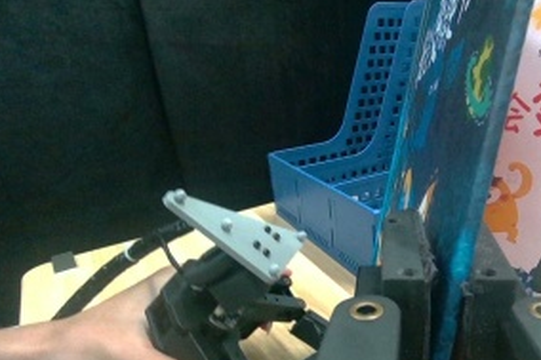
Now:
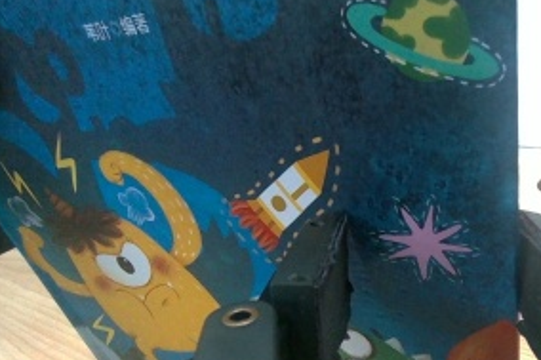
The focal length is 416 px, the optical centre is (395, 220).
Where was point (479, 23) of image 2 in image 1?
moved
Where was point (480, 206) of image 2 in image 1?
moved
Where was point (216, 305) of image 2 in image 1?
out of view
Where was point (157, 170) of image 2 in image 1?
hidden
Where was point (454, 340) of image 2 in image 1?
out of view
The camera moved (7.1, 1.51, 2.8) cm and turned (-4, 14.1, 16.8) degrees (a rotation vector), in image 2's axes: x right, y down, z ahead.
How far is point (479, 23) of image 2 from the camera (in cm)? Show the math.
Match in image 1: it moved, so can't triangulate
Estimated depth ≈ 7.5 cm
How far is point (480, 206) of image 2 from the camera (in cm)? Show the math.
Match in image 1: it moved, so can't triangulate
Estimated depth ≈ 9.0 cm
